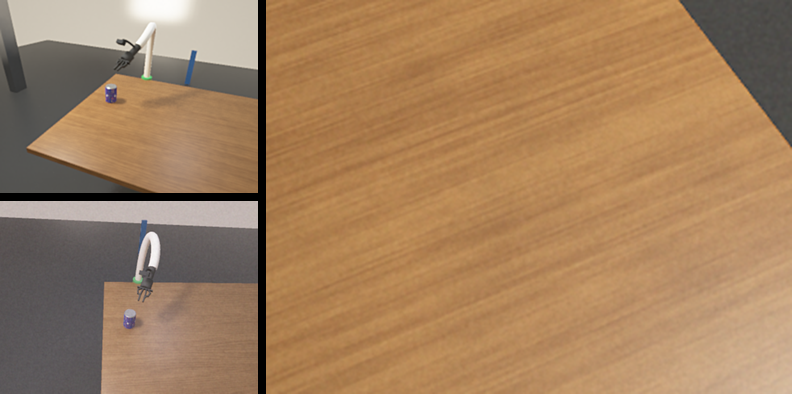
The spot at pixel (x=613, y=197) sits 44.6 cm from the camera.
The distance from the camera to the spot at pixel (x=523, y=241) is 43.5 cm.
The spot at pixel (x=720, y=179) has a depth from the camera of 45.0 cm.
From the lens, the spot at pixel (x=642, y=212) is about 44.1 cm away.
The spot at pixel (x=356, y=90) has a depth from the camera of 48.6 cm.
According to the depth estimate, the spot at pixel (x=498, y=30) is 50.5 cm from the camera.
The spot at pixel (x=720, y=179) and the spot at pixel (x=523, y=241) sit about 9.8 cm from each other.
